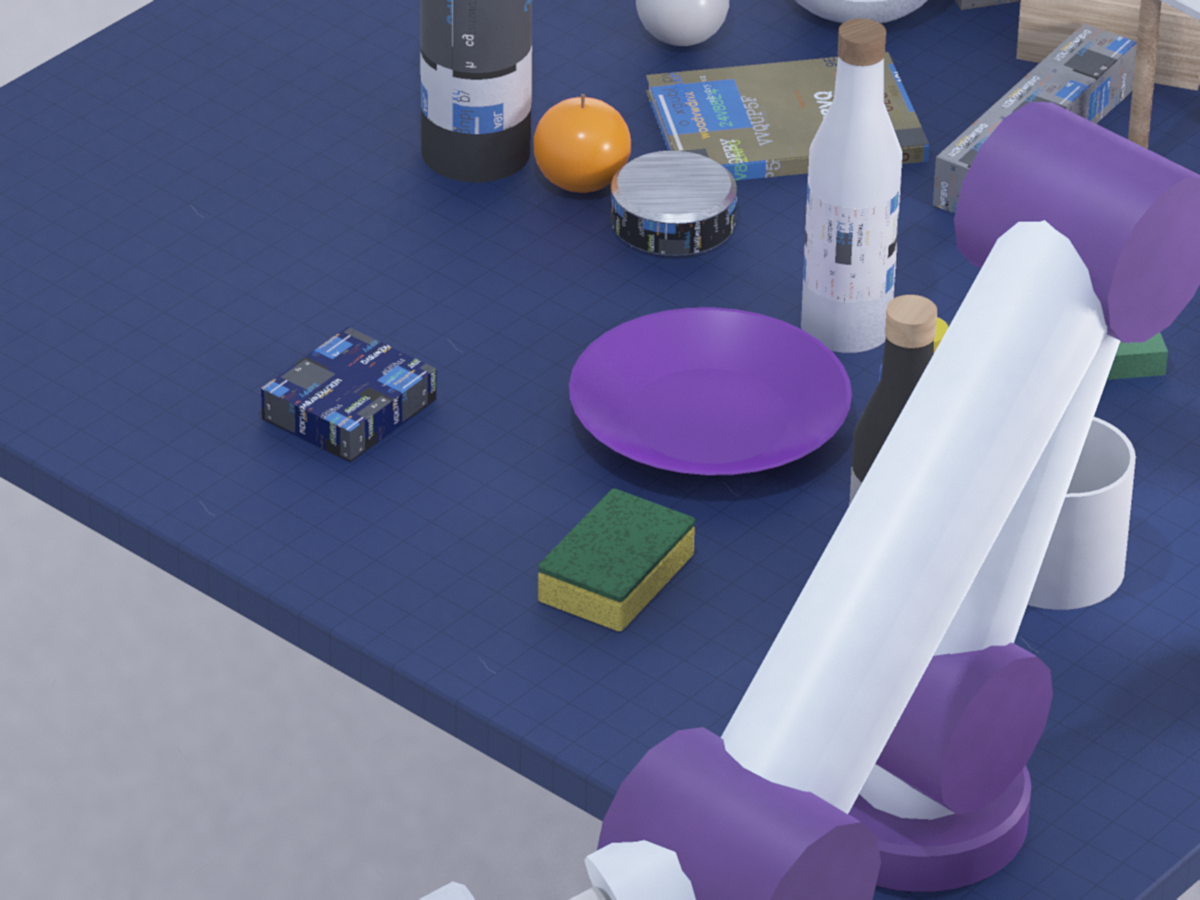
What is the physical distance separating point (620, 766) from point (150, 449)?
429mm

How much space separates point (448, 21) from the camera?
3.515m

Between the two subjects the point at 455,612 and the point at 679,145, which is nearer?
the point at 455,612

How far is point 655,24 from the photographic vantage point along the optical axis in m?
3.701

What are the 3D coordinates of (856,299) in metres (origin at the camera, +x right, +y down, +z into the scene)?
(0.168, -0.098, 3.410)

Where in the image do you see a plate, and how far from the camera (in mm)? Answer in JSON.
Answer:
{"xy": [710, 391], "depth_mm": 3392}

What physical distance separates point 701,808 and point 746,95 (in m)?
1.065

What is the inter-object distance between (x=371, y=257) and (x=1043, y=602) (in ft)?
1.853

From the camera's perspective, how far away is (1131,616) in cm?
321.9

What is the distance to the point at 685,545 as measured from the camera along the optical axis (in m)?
3.242

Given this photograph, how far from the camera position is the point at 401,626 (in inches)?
125.96

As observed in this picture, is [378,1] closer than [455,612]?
No

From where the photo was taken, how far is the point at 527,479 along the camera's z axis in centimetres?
332.0

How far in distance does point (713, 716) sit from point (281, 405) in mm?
393

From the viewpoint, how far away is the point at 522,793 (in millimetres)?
4308

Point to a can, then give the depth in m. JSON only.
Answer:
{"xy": [673, 203], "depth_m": 3.510}

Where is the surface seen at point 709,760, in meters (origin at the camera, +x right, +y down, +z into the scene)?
(0.057, 0.161, 2.707)

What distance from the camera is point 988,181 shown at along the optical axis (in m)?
2.892

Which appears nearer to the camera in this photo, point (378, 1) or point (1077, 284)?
point (1077, 284)
